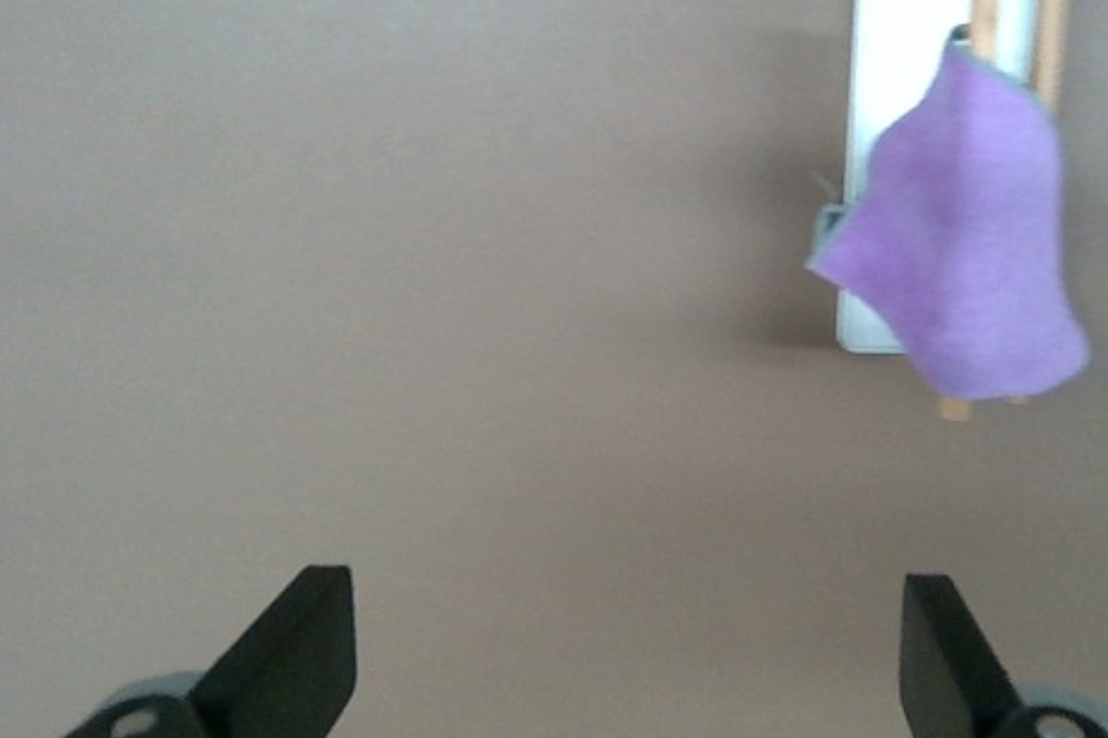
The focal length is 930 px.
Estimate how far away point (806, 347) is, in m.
0.597
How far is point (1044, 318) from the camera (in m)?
0.483
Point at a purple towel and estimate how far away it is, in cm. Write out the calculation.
Location: (948, 246)
Edges: (907, 351), (1059, 147)
Apparent size = sqrt((1059 - 907)^2 + (351 - 147)^2) = 254 px
Real size ≈ 12.7 cm
Depth = focal length * real size / apparent size = 930 * 12.7 / 254 = 46.5 cm
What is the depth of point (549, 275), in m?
0.586
